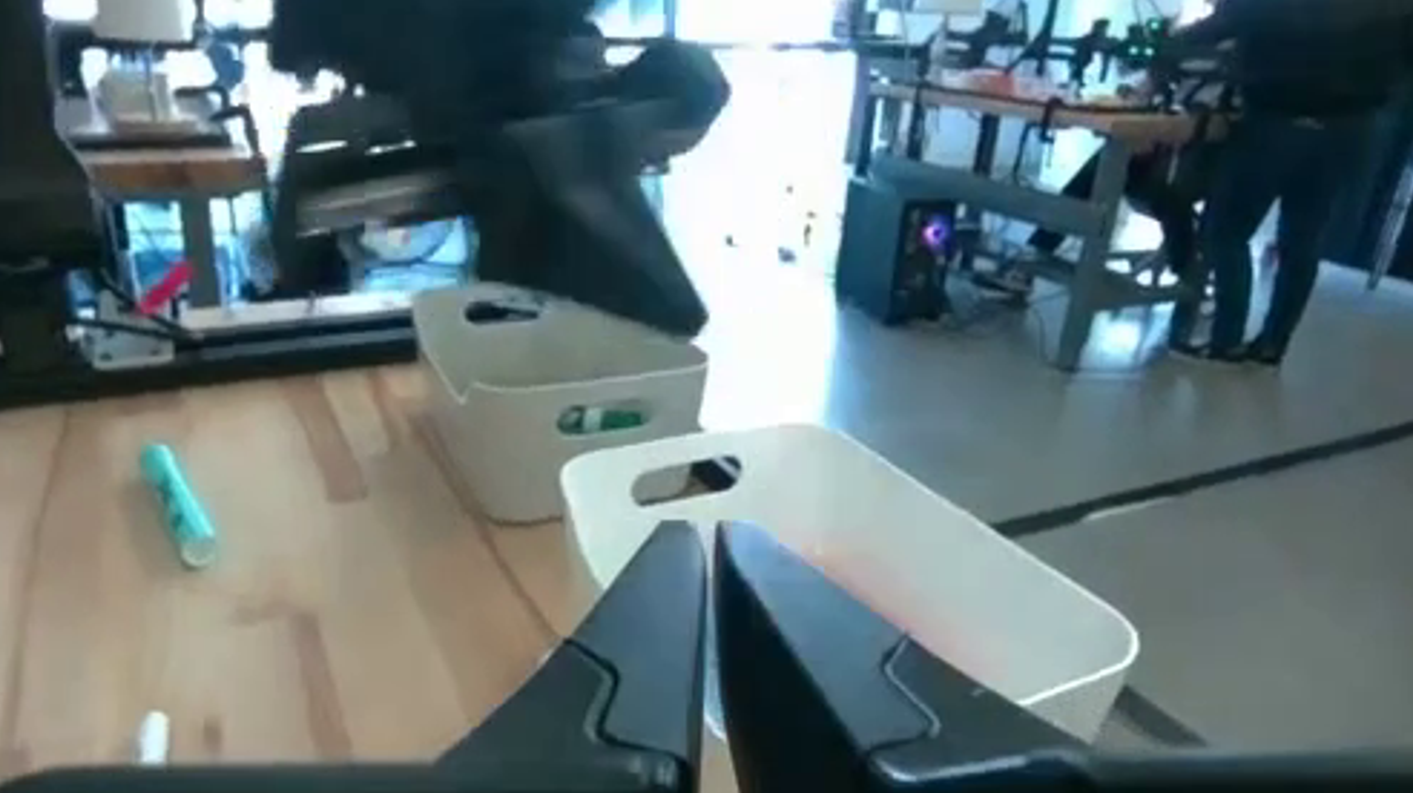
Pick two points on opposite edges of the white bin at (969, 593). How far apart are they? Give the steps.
Actual span: about 21.4 cm
Edge pixels: (564, 483), (1131, 630)
Apparent span = sqrt((1131 - 564)^2 + (630 - 483)^2) = 586 px
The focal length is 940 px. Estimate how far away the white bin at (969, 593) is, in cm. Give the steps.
Distance from the camera = focal length * actual span / apparent span = 940 * 21.4 / 586 = 34.3 cm
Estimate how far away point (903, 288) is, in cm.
352.5
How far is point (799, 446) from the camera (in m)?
0.441
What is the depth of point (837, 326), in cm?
348.1
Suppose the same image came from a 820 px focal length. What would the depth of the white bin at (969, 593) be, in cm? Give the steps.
Distance from the camera = focal length * actual span / apparent span = 820 * 21.4 / 586 = 29.9 cm
